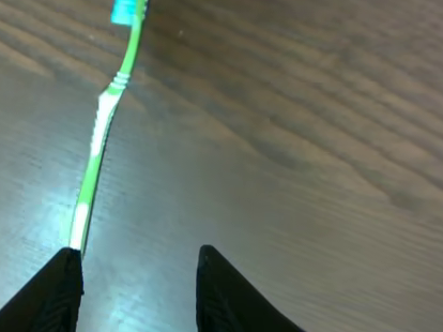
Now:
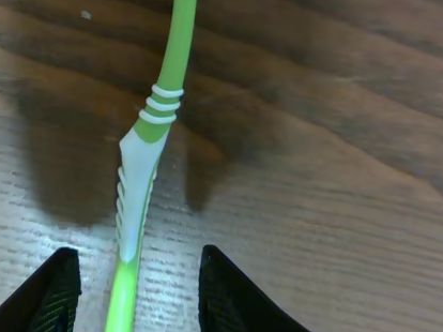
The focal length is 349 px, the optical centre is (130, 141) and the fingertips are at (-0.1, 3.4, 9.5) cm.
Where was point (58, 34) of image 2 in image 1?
[78, 44]
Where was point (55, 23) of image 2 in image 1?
[77, 38]
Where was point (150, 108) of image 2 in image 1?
[115, 81]
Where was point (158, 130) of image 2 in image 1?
[117, 91]
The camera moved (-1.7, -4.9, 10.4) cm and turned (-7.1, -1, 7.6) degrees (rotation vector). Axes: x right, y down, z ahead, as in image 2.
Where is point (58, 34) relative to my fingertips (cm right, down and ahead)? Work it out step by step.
Match in image 1: (78, 44)
Lens distortion: small
Corrected for the turn = (78, 44) rotated by (7.1, 1, -7.6) degrees = (66, 4)
Parallax in y = 4 − 34 = -30 px
Pixels from centre = 4 − 141 = -137 px
Depth = (focal length × move down − pixels from centre × move ahead) ÷ parallax = (349 × (-4.9) − (-137) × 10.4) ÷ (-30) = (-1710.1 − (-1424.8)) ÷ (-30) = -285.3 ÷ (-30) = 9.5 cm
Right of the camera = (x − centre x) × depth ÷ focal length = (58 − 130) × 9.5 ÷ 349 = -2.0 cm
Down from the camera = (y − centre y) × depth ÷ focal length = (34 − 141) × 9.5 ÷ 349 = -2.9 cm
Offset = (right, down, depth) − fingertips = (-2.0, -2.9, 9.5) − (-0.1, 3.4, 9.5) = (-1.9, -6.3, 0.0) cm
Between the fingers? no
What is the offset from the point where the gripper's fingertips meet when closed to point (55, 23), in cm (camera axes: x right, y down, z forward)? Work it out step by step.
Match in image 1: (77, 38)
Lens distortion: small
Corrected for the turn = (77, 38) rotated by (7.1, 1, -7.6) degrees = (64, -3)
Parallax in y = -3 − 23 = -26 px
Pixels from centre = -3 − 141 = -144 px
Depth = (focal length × move down − pixels from centre × move ahead) ÷ parallax = (349 × (-4.9) − (-144) × 10.4) ÷ (-26) = (-1710.1 − (-1497.6)) ÷ (-26) = -212.5 ÷ (-26) = 8.2 cm
Right of the camera = (x − centre x) × depth ÷ focal length = (55 − 130) × 8.2 ÷ 349 = -1.8 cm
Down from the camera = (y − centre y) × depth ÷ focal length = (23 − 141) × 8.2 ÷ 349 = -2.8 cm
Offset = (right, down, depth) − fingertips = (-1.8, -2.8, 8.2) − (-0.1, 3.4, 9.5) = (-1.7, -6.2, -1.3) cm
Between the fingers? no
